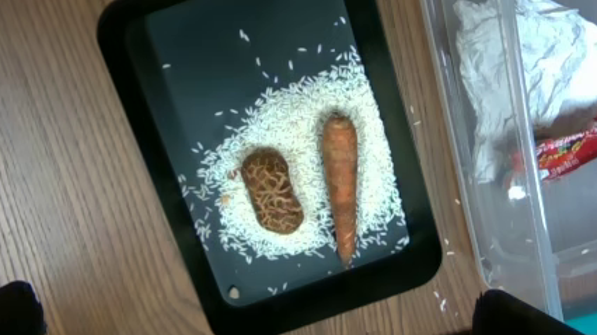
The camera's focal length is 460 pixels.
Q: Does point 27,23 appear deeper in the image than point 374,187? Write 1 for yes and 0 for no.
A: 0
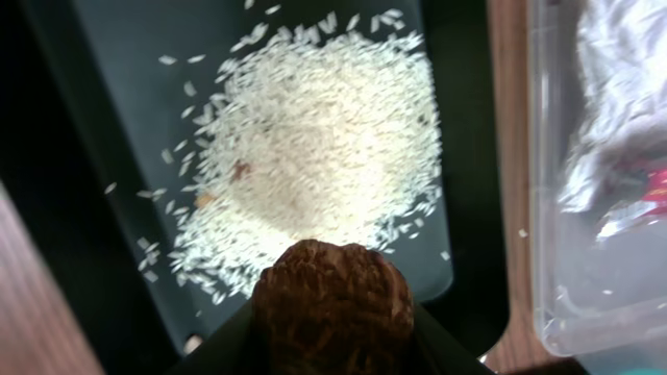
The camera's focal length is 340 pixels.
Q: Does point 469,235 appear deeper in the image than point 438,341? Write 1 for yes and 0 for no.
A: 1
